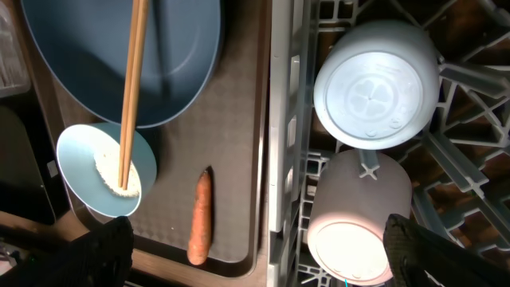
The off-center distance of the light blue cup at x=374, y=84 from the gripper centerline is 2.7 in right.
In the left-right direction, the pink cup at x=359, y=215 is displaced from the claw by 2.5 in right.
